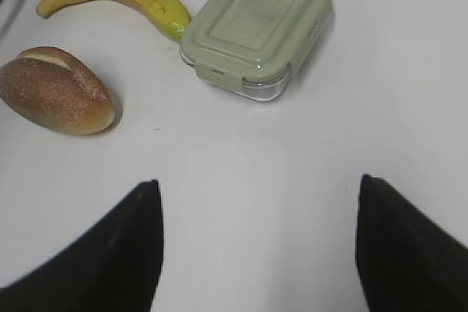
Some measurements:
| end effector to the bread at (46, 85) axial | 258 mm. |
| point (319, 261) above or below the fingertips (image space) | Below. |
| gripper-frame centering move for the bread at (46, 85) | Left: 167 mm / down: 60 mm. |
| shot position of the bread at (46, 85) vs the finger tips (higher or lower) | Higher. |
